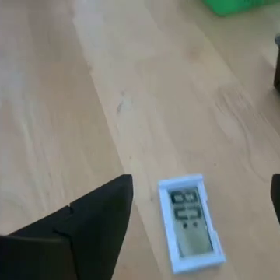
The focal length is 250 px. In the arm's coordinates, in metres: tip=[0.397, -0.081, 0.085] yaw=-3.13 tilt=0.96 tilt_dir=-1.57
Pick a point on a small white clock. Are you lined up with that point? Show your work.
Small white clock: pixel (190, 224)
Going straight down, the gripper lands at: (190, 231)
Offset right in the image ≈ 0.000 m
Offset up in the image ≈ 0.005 m
Image right, in the arm's axes = (cos(yaw), sin(yaw)) = (cos(-3.13), sin(-3.13)) = (-1.000, -0.012)
Image up, in the arm's axes = (-sin(yaw), cos(yaw)) = (0.012, -1.000)
Move = offset right × image right + offset up × image up = 0.000 × (-1.000, -0.012) + 0.005 × (0.012, -1.000) = (0.000, -0.005) m
New position = tip + move = (0.397, -0.081) + (0.000, -0.005) = (0.397, -0.086) m
Distance to move = √(0.000² + (-0.005)²) = 0.005 m
Lined up (within 0.02 m)? 0.005 < 0.02, so yes
